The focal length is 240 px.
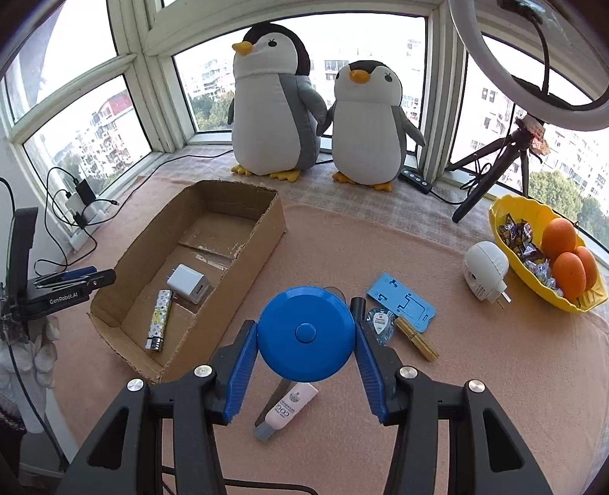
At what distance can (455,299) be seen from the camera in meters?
0.238

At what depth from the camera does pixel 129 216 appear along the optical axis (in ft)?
1.413

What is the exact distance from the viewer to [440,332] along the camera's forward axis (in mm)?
216

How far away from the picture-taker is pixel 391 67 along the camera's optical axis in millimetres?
314

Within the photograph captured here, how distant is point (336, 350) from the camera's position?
10.4cm

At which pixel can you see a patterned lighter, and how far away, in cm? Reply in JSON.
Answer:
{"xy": [160, 318], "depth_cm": 24.1}

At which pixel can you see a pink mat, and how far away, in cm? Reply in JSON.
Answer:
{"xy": [491, 356], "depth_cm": 18.4}

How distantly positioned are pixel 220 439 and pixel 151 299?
0.674ft

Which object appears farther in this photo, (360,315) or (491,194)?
(491,194)

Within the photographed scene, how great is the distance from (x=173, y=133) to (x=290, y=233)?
1.870 feet

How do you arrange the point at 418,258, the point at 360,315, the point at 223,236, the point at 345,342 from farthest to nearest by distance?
the point at 223,236, the point at 418,258, the point at 360,315, the point at 345,342

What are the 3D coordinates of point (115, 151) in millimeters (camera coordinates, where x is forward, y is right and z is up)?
(502, -558, 298)

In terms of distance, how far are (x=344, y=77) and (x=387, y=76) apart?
6.3 centimetres

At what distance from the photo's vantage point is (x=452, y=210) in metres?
0.338

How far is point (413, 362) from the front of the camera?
20.1cm

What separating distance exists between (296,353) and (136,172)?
73.4 centimetres

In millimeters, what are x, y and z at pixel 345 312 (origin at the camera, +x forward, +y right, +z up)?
(112, 20, -31)

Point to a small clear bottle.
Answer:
[381,324]

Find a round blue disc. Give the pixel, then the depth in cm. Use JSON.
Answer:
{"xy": [306, 334], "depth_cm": 10.6}

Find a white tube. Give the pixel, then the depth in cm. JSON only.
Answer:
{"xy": [290, 407], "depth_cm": 17.2}

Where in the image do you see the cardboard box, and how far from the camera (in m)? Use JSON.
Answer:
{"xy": [262, 243], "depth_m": 0.274}

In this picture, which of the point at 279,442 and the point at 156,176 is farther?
the point at 156,176

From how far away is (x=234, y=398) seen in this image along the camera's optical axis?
0.223 feet
